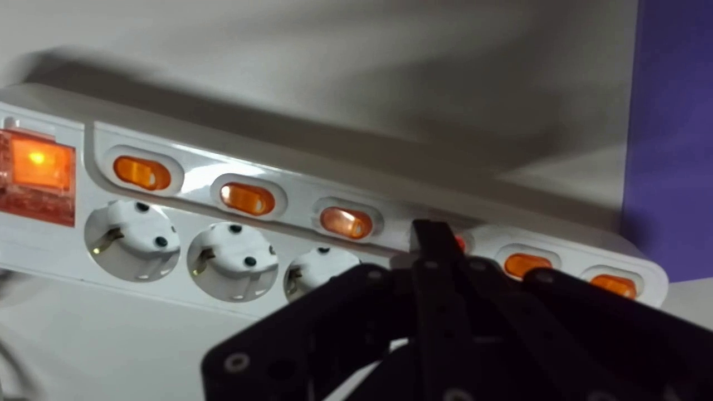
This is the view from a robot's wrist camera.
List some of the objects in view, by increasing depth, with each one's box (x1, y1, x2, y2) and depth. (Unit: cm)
1. white power strip: [0, 85, 668, 318]; 16.7 cm
2. purple sheet: [622, 0, 713, 281]; 21.5 cm

